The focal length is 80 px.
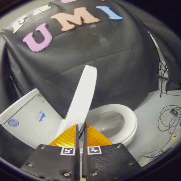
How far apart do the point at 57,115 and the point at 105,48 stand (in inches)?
27.09

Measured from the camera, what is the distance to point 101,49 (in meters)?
0.590

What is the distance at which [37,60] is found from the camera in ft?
2.000

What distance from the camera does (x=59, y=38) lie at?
1.767 ft

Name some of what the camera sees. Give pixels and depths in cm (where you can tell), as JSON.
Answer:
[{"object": "white toilet lid", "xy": [82, 95]}, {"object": "white seat ring", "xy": [130, 120]}, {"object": "tank", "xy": [28, 118], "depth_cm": 28.1}]

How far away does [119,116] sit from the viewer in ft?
1.280

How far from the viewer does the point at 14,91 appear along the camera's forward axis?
19.45 inches

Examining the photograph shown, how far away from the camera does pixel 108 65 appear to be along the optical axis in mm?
641

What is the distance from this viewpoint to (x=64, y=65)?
644 millimetres

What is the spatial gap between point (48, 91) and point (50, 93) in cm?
3.3

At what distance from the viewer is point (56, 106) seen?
2.665 ft

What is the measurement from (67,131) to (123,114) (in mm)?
321

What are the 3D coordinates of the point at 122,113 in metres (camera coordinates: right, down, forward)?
(0.157, 0.122, 0.366)

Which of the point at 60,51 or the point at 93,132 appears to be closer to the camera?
the point at 93,132

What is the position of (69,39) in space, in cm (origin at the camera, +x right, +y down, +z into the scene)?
(-16.1, -49.1, 55.1)

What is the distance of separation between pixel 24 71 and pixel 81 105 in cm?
82.8

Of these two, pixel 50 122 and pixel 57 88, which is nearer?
pixel 50 122

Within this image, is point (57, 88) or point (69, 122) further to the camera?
point (57, 88)
